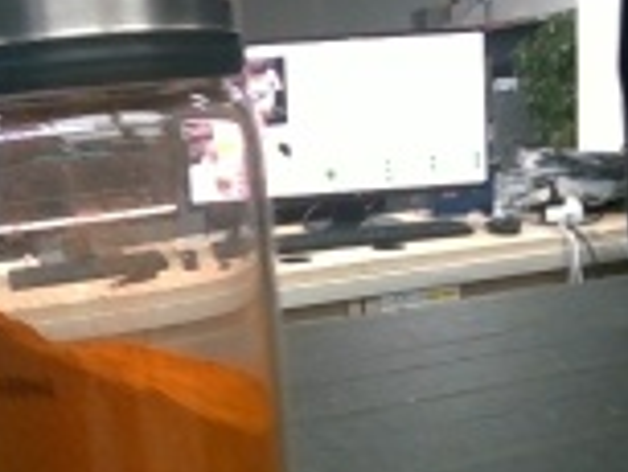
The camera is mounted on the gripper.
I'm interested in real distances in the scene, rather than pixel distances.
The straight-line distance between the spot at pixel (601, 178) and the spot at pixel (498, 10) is 3.0 m.
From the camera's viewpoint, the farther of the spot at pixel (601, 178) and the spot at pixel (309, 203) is the spot at pixel (309, 203).
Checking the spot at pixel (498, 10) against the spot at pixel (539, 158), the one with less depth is the spot at pixel (539, 158).
